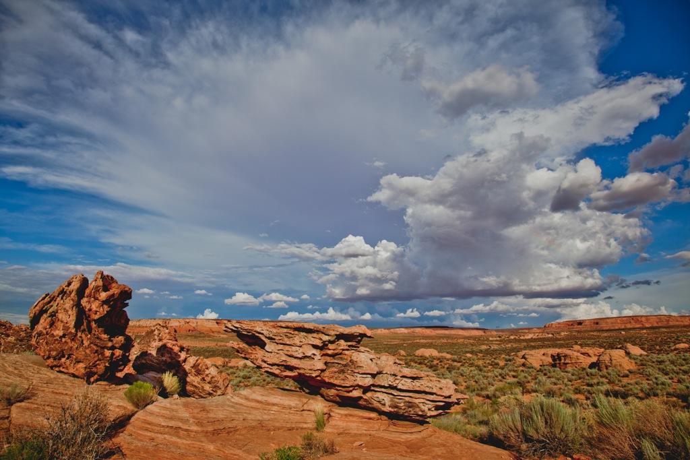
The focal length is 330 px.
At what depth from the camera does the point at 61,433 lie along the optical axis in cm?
798

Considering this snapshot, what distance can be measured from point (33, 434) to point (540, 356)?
40.5m

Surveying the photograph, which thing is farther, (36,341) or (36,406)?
(36,341)

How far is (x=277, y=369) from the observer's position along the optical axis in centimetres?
1290

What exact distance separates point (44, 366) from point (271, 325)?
7.77 meters

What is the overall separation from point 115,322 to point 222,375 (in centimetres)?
495

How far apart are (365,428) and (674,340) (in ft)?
199

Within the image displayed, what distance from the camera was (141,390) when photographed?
36.7 ft

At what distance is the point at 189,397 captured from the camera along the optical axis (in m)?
14.2

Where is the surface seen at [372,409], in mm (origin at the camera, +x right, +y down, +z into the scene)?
(1017, 6519, 12062)

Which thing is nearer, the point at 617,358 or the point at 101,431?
the point at 101,431

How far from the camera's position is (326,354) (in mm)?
13227

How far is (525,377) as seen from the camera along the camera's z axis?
26766 mm

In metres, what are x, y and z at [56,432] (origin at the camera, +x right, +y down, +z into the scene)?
(-6.93, 4.87, 7.96)

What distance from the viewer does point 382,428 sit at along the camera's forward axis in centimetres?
1141

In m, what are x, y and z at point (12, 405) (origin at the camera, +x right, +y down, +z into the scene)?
(-9.09, 4.81, 9.07)

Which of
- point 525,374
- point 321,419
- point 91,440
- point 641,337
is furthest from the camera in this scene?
point 641,337

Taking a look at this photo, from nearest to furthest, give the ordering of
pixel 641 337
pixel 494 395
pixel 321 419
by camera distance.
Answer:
pixel 321 419, pixel 494 395, pixel 641 337

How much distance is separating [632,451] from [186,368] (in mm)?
15625

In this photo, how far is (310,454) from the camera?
31.4ft

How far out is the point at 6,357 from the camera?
444 inches

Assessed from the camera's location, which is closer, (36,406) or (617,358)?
(36,406)

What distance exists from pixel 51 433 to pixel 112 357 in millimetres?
4755
